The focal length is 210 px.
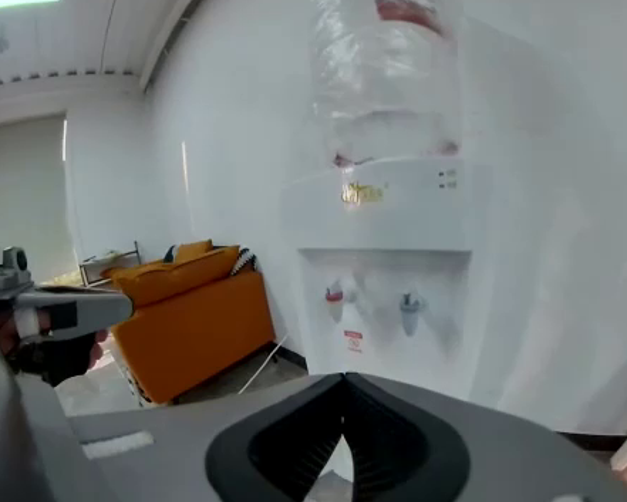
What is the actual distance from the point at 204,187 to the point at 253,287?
0.879 metres

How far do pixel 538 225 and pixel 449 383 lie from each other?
1.439ft

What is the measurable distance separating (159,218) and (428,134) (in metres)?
3.065

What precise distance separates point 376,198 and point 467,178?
12.0 cm

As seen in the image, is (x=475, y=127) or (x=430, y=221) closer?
(x=430, y=221)

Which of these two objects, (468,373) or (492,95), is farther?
(492,95)

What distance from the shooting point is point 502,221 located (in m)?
0.417

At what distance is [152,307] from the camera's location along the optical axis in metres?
0.793

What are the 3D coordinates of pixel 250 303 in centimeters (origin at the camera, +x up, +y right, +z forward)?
(-26.7, -32.7, 108.6)

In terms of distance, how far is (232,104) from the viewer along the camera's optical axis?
1.102m

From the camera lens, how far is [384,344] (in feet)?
1.160

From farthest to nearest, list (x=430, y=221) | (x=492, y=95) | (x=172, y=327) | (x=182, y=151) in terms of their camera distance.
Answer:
(x=182, y=151) > (x=172, y=327) > (x=492, y=95) > (x=430, y=221)

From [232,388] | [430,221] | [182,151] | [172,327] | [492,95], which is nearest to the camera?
[430,221]

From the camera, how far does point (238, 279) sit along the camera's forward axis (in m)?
1.046

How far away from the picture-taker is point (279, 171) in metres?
0.917

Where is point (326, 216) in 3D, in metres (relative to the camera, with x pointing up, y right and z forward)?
(0.054, 0.020, 0.339)

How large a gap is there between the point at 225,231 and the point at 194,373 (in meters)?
0.827

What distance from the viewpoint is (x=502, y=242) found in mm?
424

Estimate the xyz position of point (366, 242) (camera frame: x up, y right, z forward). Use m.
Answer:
(0.013, 0.077, 0.310)

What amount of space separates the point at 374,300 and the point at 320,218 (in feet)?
0.533

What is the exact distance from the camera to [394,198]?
269mm

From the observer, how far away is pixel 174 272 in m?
0.900

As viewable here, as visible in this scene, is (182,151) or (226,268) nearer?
(226,268)
